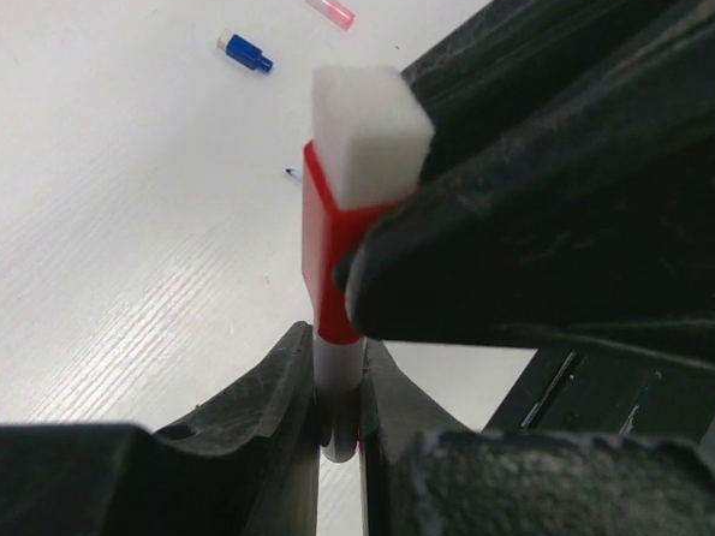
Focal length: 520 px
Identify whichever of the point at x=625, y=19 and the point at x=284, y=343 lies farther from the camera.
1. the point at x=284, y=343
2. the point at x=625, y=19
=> 1
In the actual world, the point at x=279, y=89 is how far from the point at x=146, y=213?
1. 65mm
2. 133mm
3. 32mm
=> 2
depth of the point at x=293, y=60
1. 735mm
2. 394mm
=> 2
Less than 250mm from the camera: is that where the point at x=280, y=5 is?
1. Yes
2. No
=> 2
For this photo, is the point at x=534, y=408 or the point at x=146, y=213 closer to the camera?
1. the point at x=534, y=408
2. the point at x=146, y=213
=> 2
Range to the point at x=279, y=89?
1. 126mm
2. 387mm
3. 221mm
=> 2
